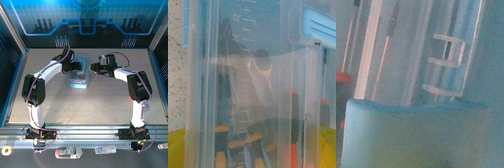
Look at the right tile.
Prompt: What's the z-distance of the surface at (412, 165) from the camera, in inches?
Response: It's about 3.2 inches away.

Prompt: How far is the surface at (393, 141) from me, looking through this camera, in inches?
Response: It's roughly 3.0 inches from the lens.

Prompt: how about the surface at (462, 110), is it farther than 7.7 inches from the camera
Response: no

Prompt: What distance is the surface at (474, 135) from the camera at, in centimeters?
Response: 9.8 centimeters.

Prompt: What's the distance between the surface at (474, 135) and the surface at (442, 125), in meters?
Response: Just about 0.017 meters.

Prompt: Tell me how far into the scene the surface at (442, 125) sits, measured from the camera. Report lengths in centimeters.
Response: Depth: 8.6 centimeters.

